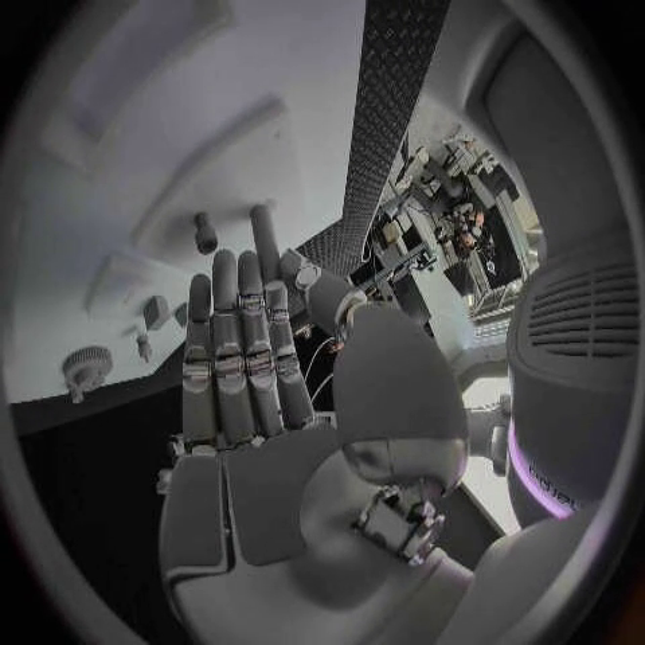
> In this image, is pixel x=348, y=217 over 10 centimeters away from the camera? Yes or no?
yes
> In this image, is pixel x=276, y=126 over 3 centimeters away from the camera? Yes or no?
yes
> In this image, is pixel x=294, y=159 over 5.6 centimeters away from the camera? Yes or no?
yes
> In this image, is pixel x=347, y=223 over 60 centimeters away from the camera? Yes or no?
no
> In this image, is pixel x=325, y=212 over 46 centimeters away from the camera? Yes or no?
no
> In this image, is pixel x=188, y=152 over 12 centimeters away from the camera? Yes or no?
no
